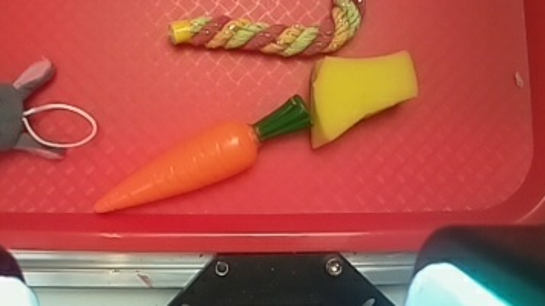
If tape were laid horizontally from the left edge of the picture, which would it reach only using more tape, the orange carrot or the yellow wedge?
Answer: The yellow wedge
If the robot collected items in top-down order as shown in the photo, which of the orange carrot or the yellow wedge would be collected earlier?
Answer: The yellow wedge
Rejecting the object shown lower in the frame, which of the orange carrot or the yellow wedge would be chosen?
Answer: The yellow wedge
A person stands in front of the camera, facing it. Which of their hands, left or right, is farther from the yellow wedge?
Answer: Right
